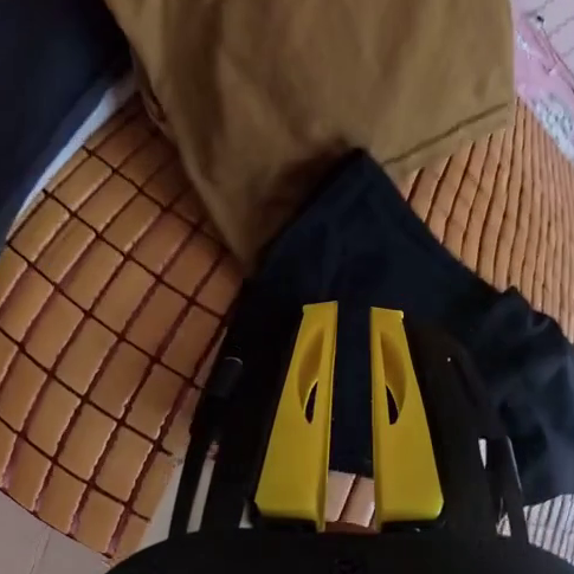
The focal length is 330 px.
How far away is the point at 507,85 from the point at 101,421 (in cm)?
35.1

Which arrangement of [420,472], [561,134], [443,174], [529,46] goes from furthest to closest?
[529,46] > [561,134] > [443,174] > [420,472]

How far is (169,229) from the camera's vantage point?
218mm

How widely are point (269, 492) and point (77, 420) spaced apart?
161 mm

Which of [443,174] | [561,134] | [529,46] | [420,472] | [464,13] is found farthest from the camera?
[529,46]

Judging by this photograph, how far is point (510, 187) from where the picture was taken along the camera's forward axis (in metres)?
0.380

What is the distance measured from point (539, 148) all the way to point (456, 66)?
1.622 feet

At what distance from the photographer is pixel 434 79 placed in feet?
0.580

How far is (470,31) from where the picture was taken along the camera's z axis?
0.158m

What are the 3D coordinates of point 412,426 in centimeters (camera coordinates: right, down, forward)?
(2.9, 3.3, 7.0)

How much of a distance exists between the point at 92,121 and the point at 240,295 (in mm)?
160

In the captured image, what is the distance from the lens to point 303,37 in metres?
0.156

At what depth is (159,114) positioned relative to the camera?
213 mm

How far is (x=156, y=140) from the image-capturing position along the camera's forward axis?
0.765 ft

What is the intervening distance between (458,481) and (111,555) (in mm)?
207

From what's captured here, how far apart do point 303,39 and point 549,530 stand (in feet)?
1.744

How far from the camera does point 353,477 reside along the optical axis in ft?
0.653

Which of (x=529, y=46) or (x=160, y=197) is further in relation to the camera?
(x=529, y=46)

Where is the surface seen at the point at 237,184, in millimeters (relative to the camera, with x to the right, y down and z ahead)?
(-31, -61, 196)

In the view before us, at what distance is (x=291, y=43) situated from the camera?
15.8cm

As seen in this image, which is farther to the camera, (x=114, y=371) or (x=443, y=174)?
(x=443, y=174)

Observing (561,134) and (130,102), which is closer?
(130,102)

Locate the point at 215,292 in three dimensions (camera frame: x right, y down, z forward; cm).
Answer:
(-4.6, 0.3, 21.4)
